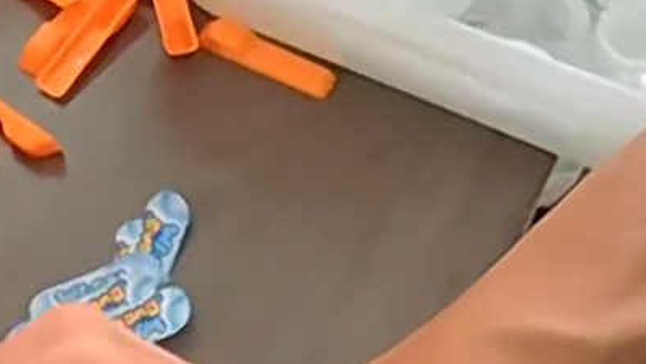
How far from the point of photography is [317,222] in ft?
1.395

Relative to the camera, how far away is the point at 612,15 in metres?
0.419

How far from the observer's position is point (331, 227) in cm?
42.5

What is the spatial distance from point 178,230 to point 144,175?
2.9 centimetres

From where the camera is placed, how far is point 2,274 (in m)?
0.407

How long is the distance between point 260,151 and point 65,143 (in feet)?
0.266

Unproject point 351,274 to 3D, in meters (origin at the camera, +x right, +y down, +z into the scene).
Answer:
(0.010, 0.035, 0.419)

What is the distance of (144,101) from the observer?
1.449ft

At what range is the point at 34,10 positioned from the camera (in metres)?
0.463

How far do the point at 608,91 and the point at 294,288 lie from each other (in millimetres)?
135

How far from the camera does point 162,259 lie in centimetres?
40.9

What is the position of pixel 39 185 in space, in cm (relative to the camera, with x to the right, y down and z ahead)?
(-11.6, 0.2, 42.6)

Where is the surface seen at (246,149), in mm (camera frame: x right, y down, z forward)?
(-32, -13, 435)

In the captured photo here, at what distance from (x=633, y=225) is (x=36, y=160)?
25.3 centimetres

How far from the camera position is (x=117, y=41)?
46.2 centimetres

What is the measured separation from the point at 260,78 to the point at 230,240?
0.077 metres

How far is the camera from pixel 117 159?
43.1cm

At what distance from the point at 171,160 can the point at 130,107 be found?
0.031 m
